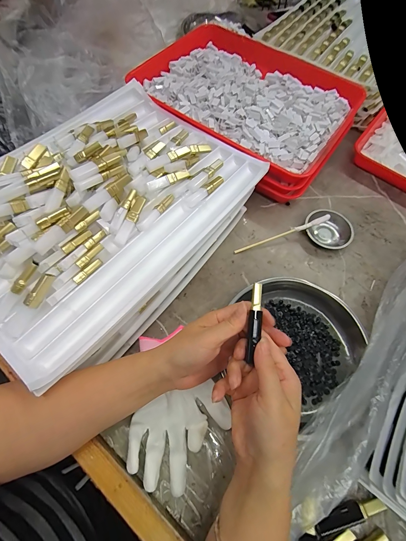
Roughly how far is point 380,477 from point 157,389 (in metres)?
0.241

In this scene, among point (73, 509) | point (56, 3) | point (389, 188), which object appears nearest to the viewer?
point (73, 509)

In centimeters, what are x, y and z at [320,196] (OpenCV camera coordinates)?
(22.9, -14.4, 51.5)

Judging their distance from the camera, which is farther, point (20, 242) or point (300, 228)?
point (300, 228)

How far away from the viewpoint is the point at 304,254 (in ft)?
1.492

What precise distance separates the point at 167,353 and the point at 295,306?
22.7cm

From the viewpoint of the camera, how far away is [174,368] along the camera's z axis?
27.0 cm

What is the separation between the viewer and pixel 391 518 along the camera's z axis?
11.64 inches

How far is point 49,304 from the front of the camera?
0.300 meters

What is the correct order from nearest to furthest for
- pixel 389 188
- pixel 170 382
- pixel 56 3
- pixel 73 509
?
pixel 170 382 < pixel 73 509 < pixel 56 3 < pixel 389 188

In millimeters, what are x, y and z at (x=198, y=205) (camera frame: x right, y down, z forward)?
(-7, -94, 384)

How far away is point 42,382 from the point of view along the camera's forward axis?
25.6 cm

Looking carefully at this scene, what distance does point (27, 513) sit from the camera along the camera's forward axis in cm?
28.3

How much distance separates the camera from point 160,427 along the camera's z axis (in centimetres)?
32.4

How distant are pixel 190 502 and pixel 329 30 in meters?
0.923

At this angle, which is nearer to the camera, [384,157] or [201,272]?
[201,272]

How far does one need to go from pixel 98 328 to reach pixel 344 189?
512 millimetres

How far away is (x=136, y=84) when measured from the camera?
1.601ft

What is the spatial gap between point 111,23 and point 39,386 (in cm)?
64.4

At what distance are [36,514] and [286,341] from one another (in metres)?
0.328

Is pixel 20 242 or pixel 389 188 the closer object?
pixel 20 242

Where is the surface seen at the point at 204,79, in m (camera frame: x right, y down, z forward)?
(0.003, -0.383, 0.531)

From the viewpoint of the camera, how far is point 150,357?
0.278 meters
